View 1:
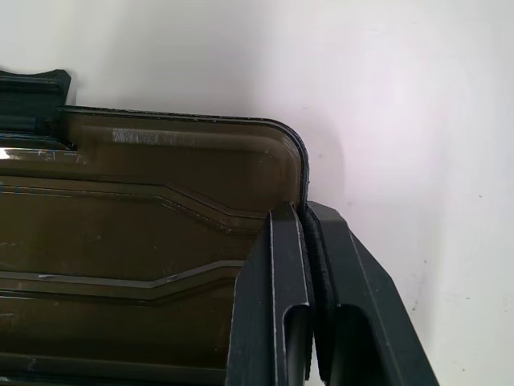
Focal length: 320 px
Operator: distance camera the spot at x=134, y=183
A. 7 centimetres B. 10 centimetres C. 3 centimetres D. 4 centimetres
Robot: B
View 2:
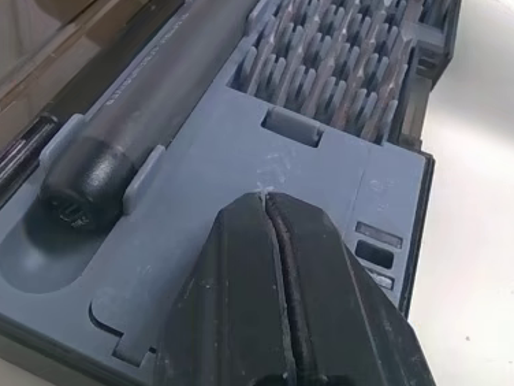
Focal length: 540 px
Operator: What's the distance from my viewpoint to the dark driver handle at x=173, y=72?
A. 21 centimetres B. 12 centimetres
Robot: B
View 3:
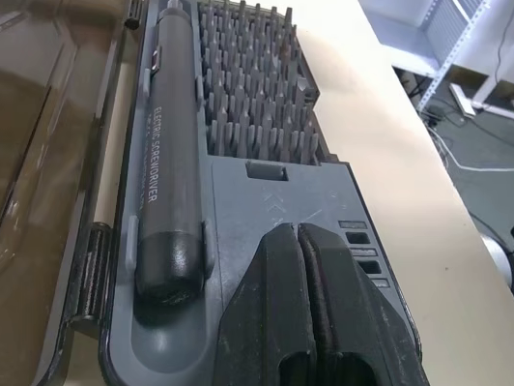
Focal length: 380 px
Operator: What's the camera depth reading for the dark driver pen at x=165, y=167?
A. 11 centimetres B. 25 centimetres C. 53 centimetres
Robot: A
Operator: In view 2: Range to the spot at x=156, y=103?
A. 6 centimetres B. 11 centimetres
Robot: B
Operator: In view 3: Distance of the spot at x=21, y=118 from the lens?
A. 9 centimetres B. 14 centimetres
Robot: B
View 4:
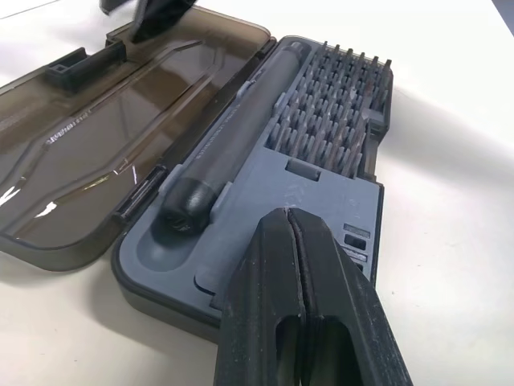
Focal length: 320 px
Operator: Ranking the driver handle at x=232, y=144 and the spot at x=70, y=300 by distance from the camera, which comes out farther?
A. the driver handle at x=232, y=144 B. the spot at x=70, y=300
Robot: A
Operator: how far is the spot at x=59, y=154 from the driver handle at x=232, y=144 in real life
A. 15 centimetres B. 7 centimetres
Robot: B
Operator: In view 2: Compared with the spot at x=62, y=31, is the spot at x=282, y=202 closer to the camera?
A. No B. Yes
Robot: B
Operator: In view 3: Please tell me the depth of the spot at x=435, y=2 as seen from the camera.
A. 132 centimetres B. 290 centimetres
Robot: A
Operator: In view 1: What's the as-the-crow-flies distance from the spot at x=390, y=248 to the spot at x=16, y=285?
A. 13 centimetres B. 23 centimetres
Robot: A
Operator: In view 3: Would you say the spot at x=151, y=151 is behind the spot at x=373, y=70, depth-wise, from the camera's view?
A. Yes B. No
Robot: B
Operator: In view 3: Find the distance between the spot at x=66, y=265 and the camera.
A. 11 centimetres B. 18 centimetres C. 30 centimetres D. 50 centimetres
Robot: A
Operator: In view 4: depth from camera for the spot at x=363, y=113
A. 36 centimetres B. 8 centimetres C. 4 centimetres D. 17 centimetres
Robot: D
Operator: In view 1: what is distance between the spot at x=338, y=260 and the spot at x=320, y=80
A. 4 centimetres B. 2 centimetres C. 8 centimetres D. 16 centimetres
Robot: C
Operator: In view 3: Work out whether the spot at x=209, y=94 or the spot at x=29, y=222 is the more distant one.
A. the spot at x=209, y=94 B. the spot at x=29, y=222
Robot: A
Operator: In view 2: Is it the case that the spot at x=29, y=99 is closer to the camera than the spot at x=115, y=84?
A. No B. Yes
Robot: A
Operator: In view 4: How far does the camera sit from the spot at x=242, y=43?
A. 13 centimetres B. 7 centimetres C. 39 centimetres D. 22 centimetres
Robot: D
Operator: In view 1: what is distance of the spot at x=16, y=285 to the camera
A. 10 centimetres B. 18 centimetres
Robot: A
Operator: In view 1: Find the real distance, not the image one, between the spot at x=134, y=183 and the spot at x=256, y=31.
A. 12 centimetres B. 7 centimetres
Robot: B
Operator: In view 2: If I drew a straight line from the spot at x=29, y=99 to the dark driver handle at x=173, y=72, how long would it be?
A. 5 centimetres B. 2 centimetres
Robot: A
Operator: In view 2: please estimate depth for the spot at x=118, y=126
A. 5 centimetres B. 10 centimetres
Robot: B
